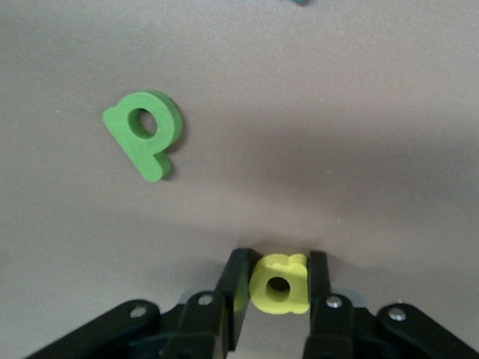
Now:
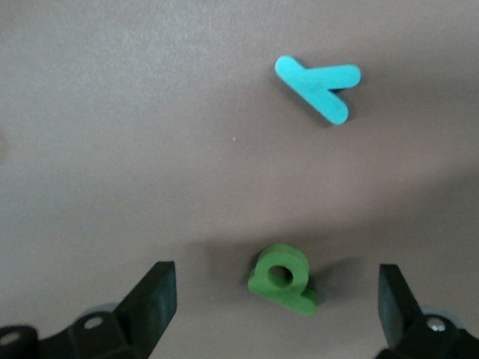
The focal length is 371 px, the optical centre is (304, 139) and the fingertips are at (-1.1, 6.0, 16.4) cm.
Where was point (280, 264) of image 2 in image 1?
[149, 110]
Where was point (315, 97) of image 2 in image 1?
out of view
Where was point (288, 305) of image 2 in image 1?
[135, 158]
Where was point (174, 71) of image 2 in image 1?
out of view
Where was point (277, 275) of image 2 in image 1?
[140, 121]
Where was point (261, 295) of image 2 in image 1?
[113, 133]
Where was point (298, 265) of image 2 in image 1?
[167, 122]
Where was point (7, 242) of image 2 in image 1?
out of view
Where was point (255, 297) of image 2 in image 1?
[104, 131]
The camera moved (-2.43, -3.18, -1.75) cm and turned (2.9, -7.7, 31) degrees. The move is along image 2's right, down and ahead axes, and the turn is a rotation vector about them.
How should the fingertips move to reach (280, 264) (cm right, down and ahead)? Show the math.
In image 1: (149, 110)
Lens distortion: small
Corrected for the turn = (149, 110) rotated by (-2.9, 7.7, -31) degrees = (214, 196)
Shift in y = 196 − 264 = -68 px
Pixels from centre = 196 − 139 = 57 px
Depth = (focal length × move down − pixels from centre × move ahead) ÷ shift = (371 × (-3.18) − 57 × (-1.75)) ÷ (-68) = (-1179.78 − (-99.75)) ÷ (-68) = -1080.03 ÷ (-68) = 15.9 cm
Right of the camera = (x − centre x) × depth ÷ focal length = (280 − 304) × 15.9 ÷ 371 = -1.0 cm
Down from the camera = (y − centre y) × depth ÷ focal length = (264 − 139) × 15.9 ÷ 371 = 5.4 cm
From the fingertips = (right, down, depth) − fingertips = (-1.0, 5.4, 15.9) − (-1.1, 6.0, 16.4) = (0.1, -0.6, -0.5) cm
Between the fingers? yes
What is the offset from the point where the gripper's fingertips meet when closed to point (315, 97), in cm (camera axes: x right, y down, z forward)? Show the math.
In image 1: out of view, so can't triangulate
Depth by eye ≈ 14.5 cm
Right of the camera = (x − centre x) × depth ÷ focal length = (315 − 304) × 14.5 ÷ 371 = 0.4 cm
Down from the camera = (y − centre y) × depth ÷ focal length = (97 − 139) × 14.5 ÷ 371 = -1.6 cm
From the fingertips = (right, down, depth) − fingertips = (0.4, -1.6, 14.5) − (-1.1, 6.0, 16.4) = (1.5, -7.6, -1.9) cm
Between the fingers? no
